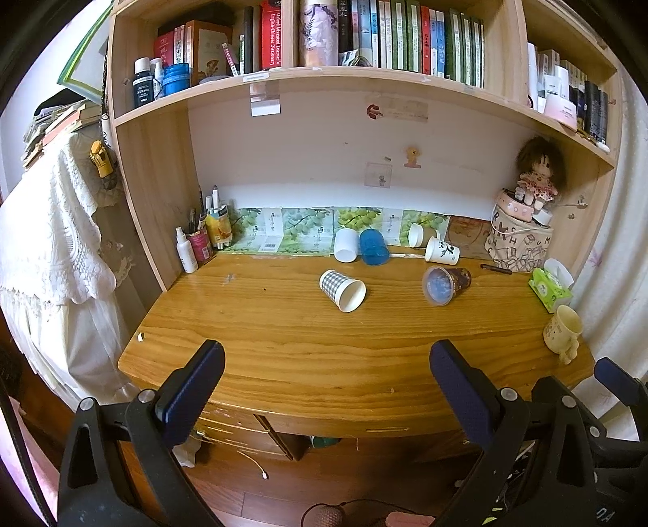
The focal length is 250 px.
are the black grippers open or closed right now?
they're open

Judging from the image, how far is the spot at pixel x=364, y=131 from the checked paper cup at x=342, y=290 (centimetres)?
~41.3 cm

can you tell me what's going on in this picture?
black robot grippers reach toward a curved wooden desk with several cups on it, under shelves holding books, bottles and a doll.

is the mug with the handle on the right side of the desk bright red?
no, it's cream or pale yellow

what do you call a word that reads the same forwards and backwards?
a palindrome

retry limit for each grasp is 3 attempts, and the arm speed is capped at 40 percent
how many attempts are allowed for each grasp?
each grasp is allowed 3 attempts.

